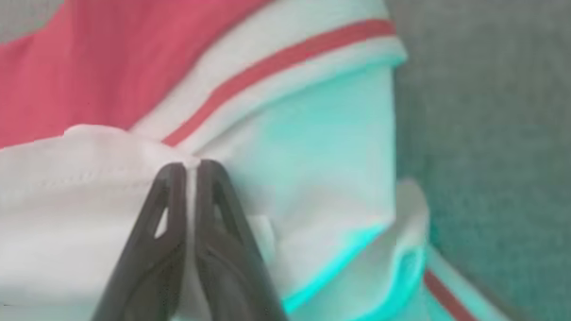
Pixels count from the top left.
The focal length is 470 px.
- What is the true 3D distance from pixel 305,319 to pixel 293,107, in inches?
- approx. 1.6 inches
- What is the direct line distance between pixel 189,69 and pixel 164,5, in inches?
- approx. 0.8 inches
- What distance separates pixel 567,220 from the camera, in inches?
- approx. 4.4 inches
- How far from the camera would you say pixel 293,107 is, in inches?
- approx. 3.8 inches
